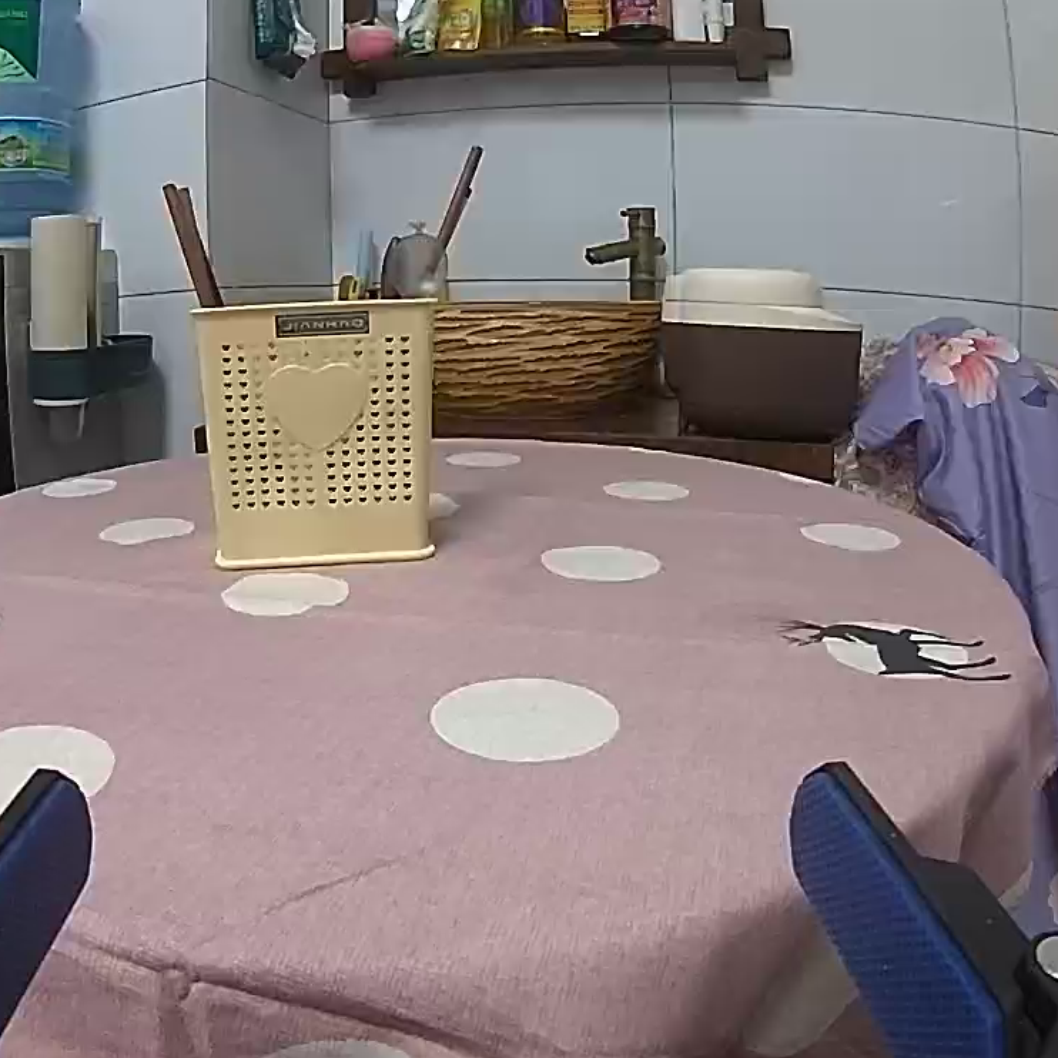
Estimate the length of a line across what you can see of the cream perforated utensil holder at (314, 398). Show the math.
True span: about 12.9 cm
Edges: (209, 439), (430, 427)
Span in the image = sqrt((430 - 209)^2 + (439 - 427)^2) = 221 px
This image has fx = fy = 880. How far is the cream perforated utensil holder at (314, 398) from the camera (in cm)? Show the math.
Distance from the camera = focal length * true span / span in the image = 880 * 12.9 / 221 = 51.4 cm
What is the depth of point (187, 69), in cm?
106.9
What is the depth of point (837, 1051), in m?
0.23
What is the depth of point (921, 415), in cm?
81.9
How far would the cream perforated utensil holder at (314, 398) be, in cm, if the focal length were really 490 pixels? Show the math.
Distance from the camera = focal length * true span / span in the image = 490 * 12.9 / 221 = 28.6 cm
